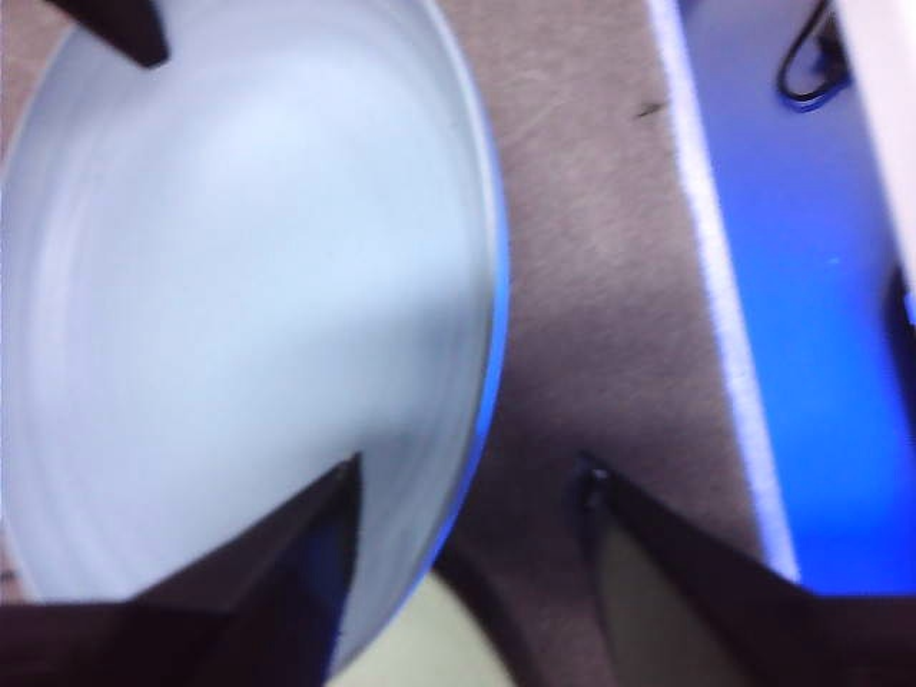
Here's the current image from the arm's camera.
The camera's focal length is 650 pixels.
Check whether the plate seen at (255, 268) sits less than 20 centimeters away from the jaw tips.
yes
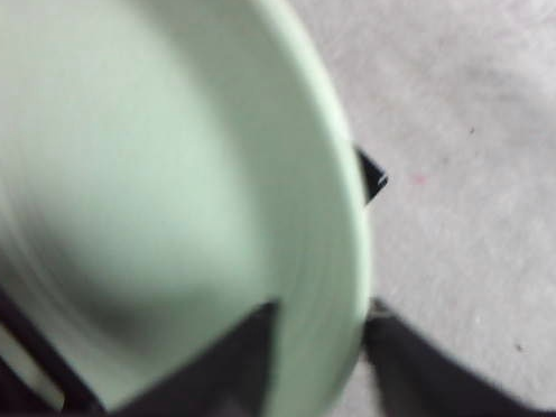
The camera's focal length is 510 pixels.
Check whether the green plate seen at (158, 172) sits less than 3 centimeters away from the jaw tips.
no
